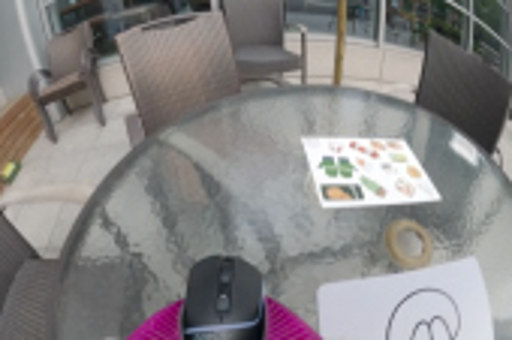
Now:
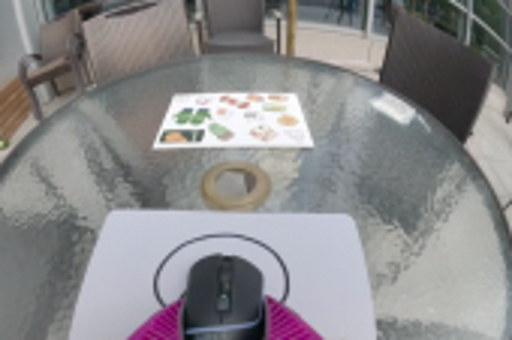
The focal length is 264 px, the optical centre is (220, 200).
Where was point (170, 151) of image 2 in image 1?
[338, 209]
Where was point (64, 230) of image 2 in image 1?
hidden
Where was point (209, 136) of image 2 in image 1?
[367, 192]
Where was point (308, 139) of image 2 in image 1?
[435, 192]
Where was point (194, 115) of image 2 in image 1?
[339, 166]
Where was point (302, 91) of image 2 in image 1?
[406, 137]
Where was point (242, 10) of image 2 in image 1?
[262, 24]
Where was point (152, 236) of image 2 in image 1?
[372, 306]
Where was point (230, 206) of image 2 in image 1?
[416, 265]
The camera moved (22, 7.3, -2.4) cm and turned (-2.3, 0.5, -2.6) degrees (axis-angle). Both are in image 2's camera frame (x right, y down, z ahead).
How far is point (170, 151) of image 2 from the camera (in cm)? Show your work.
Same point in image 1: (338, 209)
Lens distortion: too large to triangulate
Depth by eye ≈ 34.2 cm
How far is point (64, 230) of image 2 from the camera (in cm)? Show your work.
Same point in image 1: hidden, so can't triangulate
Depth by eye ≈ 26.9 cm
